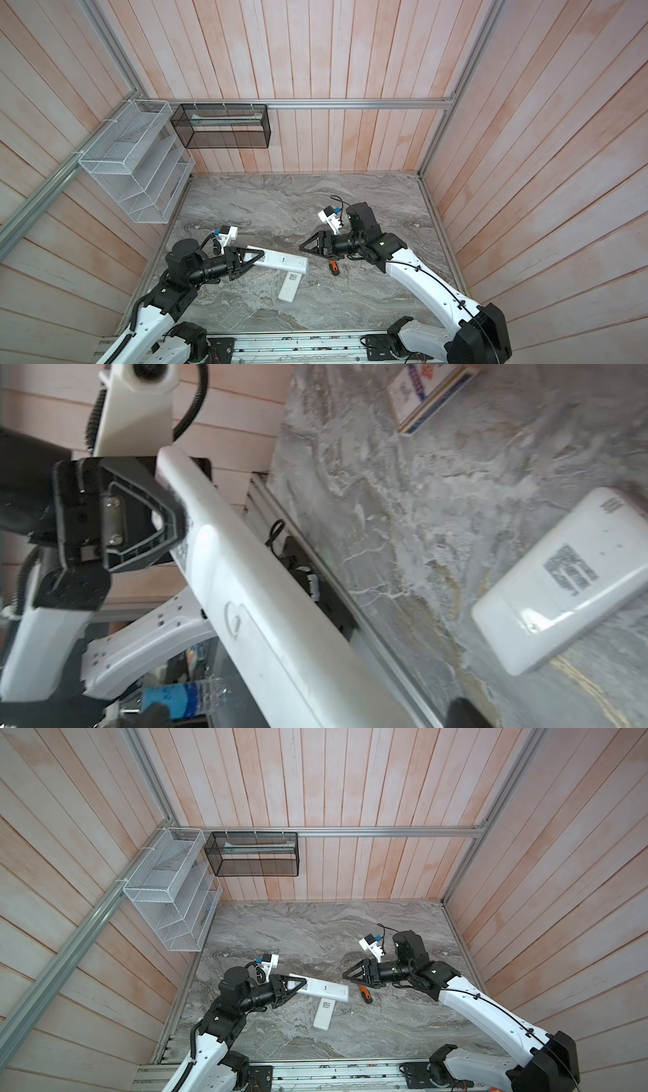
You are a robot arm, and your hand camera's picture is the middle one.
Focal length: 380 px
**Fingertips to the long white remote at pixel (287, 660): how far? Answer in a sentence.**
The fingertips are 0.03m from the long white remote at pixel (287, 660).

